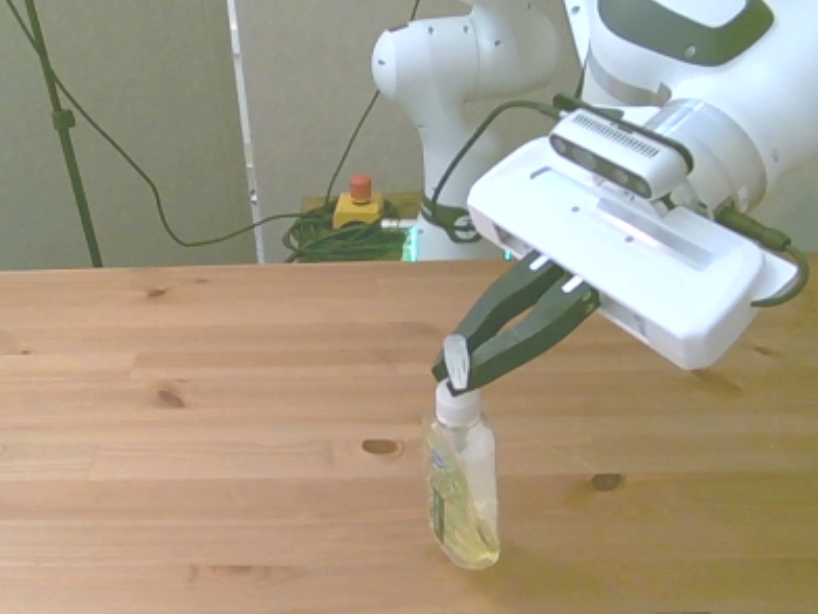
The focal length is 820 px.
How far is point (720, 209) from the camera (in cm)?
48.1
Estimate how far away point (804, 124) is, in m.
0.49
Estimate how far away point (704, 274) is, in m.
0.45
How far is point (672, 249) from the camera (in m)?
0.47
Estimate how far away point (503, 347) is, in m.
0.48
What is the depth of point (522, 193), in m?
0.54
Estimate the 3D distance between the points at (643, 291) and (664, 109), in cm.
12.9
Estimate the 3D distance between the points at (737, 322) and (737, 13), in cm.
19.7
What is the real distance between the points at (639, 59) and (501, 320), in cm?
19.2
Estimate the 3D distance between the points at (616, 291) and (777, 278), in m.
0.08
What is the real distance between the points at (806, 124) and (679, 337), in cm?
16.8
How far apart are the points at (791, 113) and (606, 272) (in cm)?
14.7
